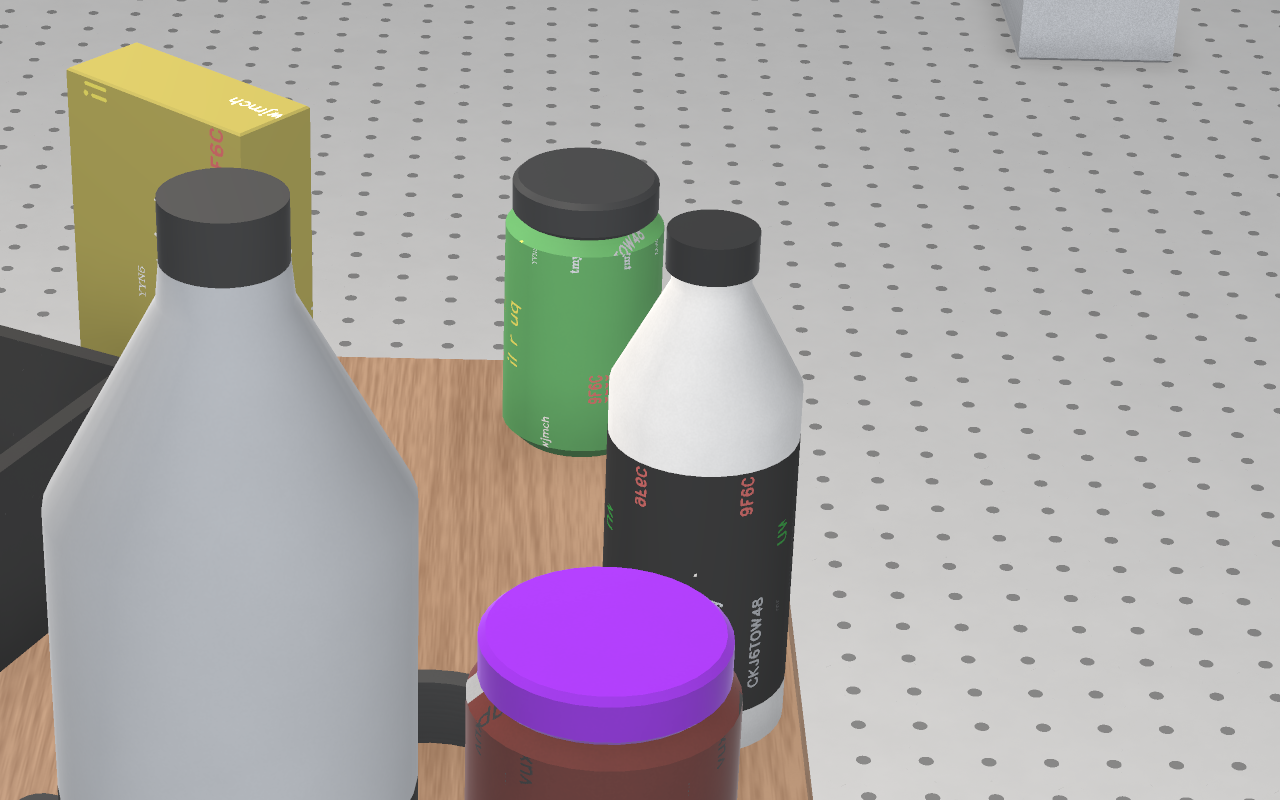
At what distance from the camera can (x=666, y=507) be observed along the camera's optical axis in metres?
1.05

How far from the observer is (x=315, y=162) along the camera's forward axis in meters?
3.43

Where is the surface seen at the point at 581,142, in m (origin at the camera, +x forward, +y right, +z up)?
(3.495, -0.062, 0.275)

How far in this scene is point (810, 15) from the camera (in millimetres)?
3843

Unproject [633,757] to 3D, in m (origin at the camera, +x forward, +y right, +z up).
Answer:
(0.856, -0.002, -0.093)

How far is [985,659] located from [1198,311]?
2.270 ft

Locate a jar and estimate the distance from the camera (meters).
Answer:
[575,290], 1.229 meters

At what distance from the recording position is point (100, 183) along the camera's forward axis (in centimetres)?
117.4

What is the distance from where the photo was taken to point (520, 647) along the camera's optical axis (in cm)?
86.8

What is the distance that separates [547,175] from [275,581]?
522 millimetres

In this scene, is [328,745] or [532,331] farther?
[532,331]

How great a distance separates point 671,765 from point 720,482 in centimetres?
19.9

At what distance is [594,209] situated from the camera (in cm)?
121.6

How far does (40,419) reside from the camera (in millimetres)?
1189

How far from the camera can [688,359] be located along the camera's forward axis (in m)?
1.03

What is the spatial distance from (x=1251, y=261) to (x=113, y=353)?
2242 millimetres
